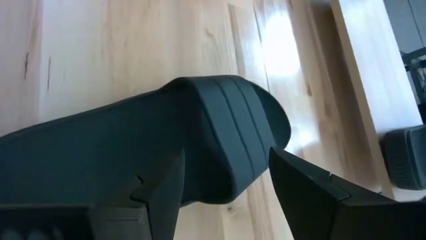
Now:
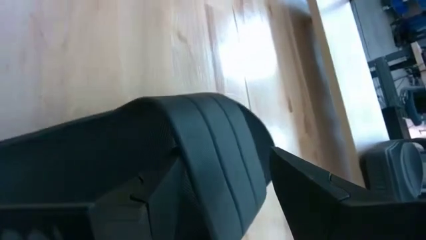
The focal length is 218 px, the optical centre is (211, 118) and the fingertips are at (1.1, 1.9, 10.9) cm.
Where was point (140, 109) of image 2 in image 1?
[177, 89]
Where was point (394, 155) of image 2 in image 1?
[415, 135]
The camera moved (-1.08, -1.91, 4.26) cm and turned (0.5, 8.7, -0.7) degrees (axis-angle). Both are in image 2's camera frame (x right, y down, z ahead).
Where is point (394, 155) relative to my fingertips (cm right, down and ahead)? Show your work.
Match in image 1: (415, 135)
Lens distortion: small
Without the rotation = (415, 135) rotated by (-0.5, -8.7, 0.7) degrees = (360, 137)
Shift in x = 360 − 394 = -34 px
Pixels from centre = 360 − 211 = 149 px
Depth = (focal length × move right − pixels from centre × move ahead) / shift = (218 × (-1.08) − 149 × 4.26) / (-34) = (-235.44 − 634.74) / (-34) = -870.18 / (-34) = 25.6 cm
Right of the camera ≈ 21.9 cm
Down from the camera ≈ 4.4 cm
Offset = (right, down, depth) − fingertips = (21.9, 4.4, 25.6) − (1.1, 1.9, 10.9) = (20.8, 2.5, 14.7) cm
Between the fingers? no
